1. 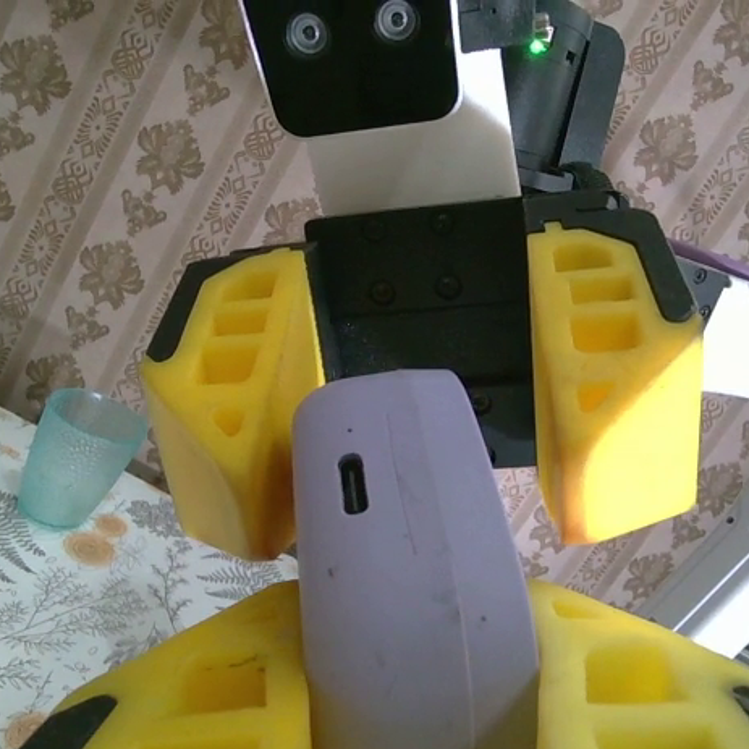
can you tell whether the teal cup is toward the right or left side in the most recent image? left
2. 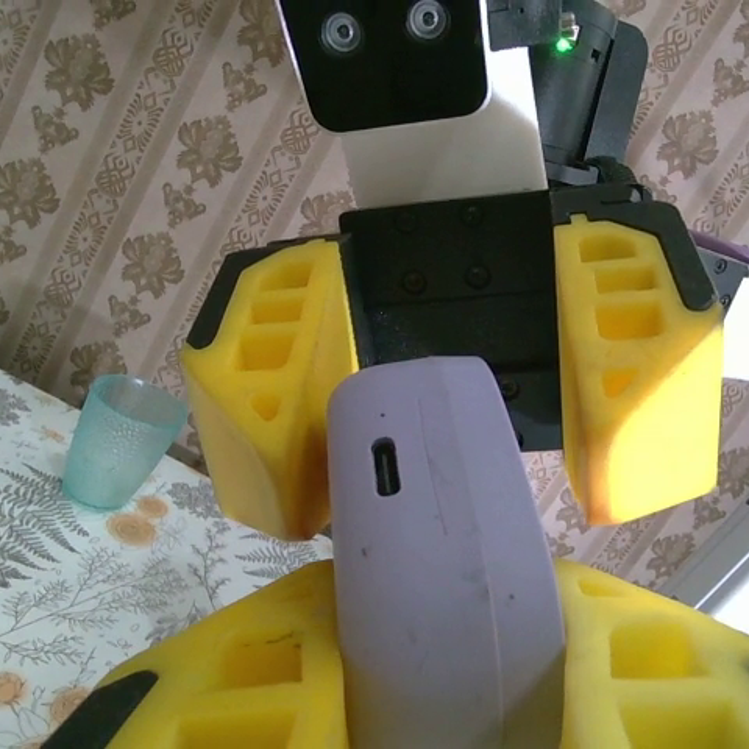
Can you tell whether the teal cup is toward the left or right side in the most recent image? left
